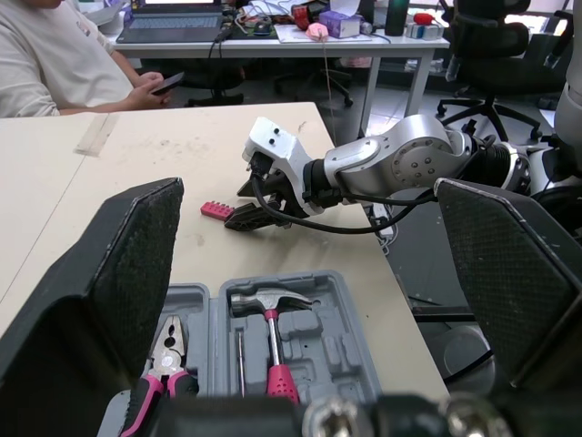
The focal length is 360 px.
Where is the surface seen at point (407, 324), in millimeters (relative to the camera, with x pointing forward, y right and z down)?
(334, 109, 99)

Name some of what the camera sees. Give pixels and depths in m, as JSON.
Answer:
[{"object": "seated person", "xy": [55, 63], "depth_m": 0.931}]

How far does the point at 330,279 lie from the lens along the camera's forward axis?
35.8 centimetres

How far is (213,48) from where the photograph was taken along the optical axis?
1.160 meters

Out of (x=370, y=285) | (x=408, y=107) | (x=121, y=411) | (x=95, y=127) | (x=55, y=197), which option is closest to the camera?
(x=121, y=411)

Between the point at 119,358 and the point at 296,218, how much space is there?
1.014 feet

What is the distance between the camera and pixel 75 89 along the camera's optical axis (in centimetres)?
97.6

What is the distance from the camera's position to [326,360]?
0.973 feet

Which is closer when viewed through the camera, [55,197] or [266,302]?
[266,302]

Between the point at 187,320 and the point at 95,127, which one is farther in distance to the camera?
the point at 95,127

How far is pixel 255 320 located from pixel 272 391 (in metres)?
0.071

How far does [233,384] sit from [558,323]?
25.8 centimetres

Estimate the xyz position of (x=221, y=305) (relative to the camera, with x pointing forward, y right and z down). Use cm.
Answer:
(32.6, -6.4, 7.9)

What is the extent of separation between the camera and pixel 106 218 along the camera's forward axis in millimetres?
68

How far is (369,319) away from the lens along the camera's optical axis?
1.115ft

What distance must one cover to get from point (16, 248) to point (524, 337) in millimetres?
524

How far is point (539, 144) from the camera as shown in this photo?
33.3 cm

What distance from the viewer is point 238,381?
0.915 ft
